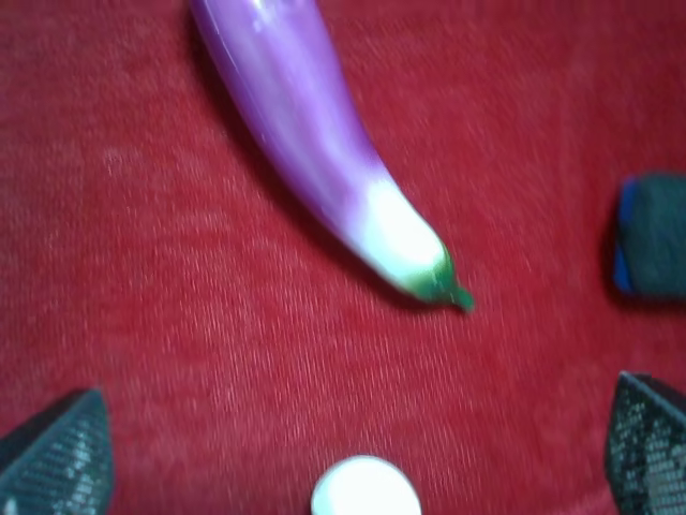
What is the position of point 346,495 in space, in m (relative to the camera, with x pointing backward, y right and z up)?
(-0.295, 0.001, -0.106)

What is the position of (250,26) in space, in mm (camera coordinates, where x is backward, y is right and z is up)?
(-256, -37, 90)

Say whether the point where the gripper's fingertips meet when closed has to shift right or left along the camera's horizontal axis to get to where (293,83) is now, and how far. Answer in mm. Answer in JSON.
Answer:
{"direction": "left", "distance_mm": 24}

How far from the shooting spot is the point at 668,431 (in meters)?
0.098

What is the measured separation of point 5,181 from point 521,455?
279 millimetres

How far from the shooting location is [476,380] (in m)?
0.324

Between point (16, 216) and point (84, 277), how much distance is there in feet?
0.134

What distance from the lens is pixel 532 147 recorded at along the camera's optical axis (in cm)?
32.2

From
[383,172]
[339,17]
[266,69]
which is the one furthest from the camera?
[339,17]

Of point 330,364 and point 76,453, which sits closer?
point 76,453

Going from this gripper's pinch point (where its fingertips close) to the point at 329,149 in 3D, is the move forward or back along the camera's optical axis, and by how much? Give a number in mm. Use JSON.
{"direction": "forward", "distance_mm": 153}

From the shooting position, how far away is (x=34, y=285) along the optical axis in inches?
12.03

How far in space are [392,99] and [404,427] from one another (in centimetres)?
16.0

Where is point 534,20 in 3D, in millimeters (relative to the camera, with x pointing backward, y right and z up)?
(-319, 91, 115)

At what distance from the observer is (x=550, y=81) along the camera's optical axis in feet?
1.053

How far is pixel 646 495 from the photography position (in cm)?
10.6

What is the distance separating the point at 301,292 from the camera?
316 mm

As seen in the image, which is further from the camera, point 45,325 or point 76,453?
point 45,325

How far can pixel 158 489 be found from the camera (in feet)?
1.031

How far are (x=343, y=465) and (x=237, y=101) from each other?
0.172m

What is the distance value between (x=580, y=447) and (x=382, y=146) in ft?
0.590

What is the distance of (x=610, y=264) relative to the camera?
1.074ft

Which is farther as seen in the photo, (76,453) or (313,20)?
(313,20)

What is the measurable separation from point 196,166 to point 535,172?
164mm

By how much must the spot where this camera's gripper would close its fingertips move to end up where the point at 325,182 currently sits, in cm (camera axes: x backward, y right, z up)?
(-15.8, -1.1, 6.2)

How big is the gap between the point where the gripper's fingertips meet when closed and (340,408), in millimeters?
204

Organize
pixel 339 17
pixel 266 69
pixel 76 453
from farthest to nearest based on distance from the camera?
pixel 339 17
pixel 266 69
pixel 76 453
